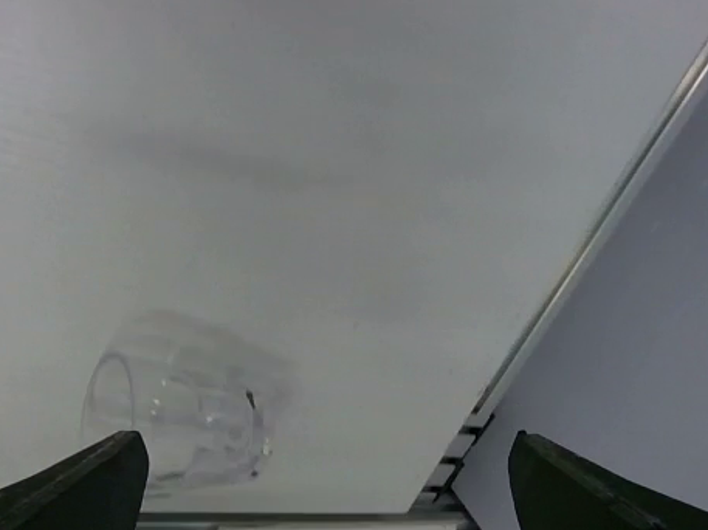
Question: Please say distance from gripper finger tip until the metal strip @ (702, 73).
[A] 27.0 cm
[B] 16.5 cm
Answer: A

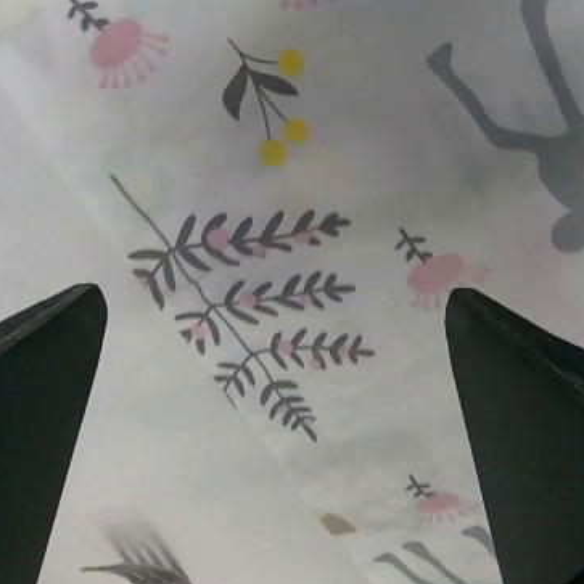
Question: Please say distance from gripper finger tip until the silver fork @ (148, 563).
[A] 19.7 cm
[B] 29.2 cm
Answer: A

